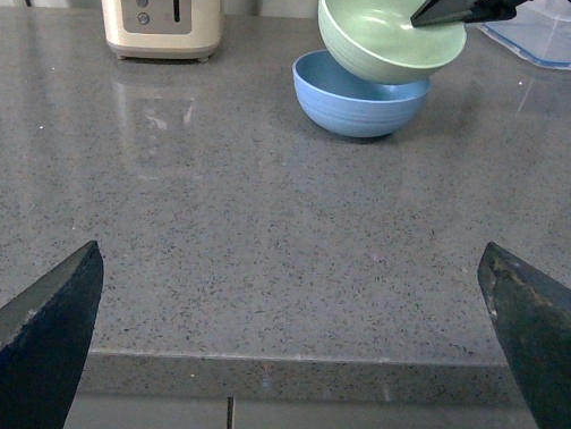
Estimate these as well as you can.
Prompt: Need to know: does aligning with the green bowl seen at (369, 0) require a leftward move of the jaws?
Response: No

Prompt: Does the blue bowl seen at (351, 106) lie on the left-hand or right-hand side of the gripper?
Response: right

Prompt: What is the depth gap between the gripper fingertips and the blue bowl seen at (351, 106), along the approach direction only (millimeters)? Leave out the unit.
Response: 288

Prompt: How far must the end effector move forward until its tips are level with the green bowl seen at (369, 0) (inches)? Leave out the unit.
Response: 16.0

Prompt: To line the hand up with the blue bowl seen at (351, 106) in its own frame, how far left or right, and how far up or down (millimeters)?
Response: 85 right; 84 down

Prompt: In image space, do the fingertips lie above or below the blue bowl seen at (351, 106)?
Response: Below

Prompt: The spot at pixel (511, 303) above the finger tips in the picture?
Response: No

